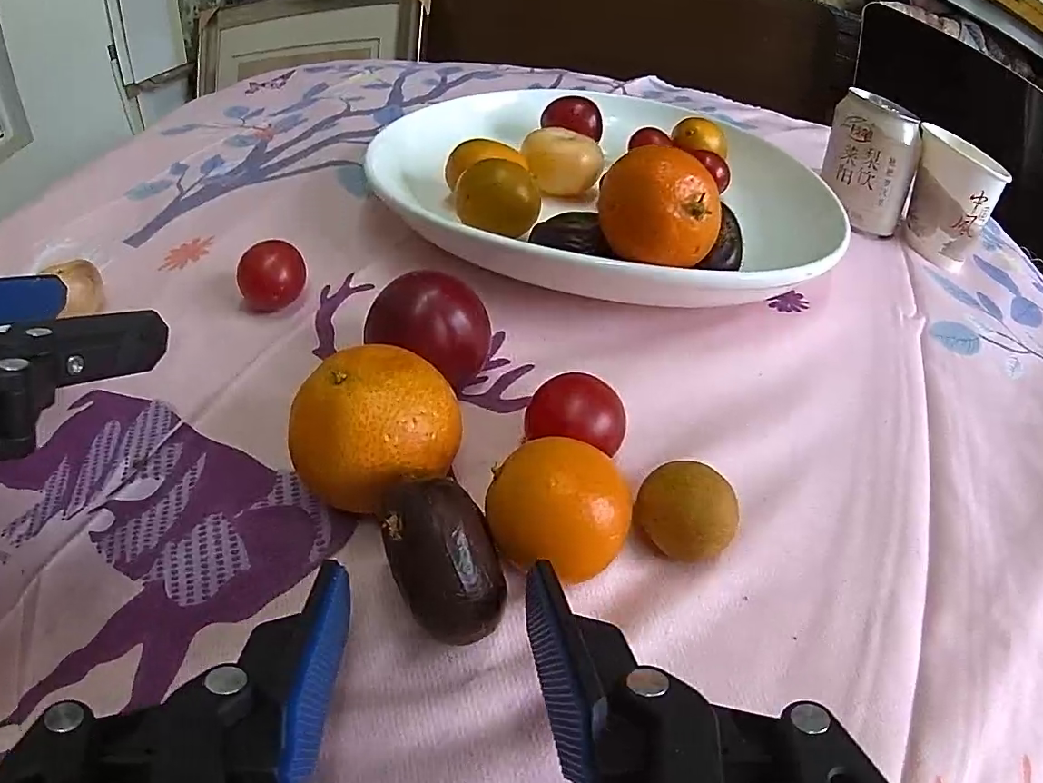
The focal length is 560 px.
[request] Where along the depth axis is the white plate, counting from the camera? No need to be exact.
[reply] 241 mm.
[request] How much length does the dark brown fruit at (443, 559) have? No need to be exact.
[reply] 37 mm.
[request] What's the actual width across the dark brown fruit at (443, 559)? No need to be exact.
[reply] Around 23 mm, I'd say.
[request] The big orange at (378, 416) — depth? No need to be exact.
[reply] Close to 135 mm.
[request] Could you figure out which of the drink can at (871, 157) and the dark brown fruit at (443, 559) is farther away?
[reply] The drink can is farther.
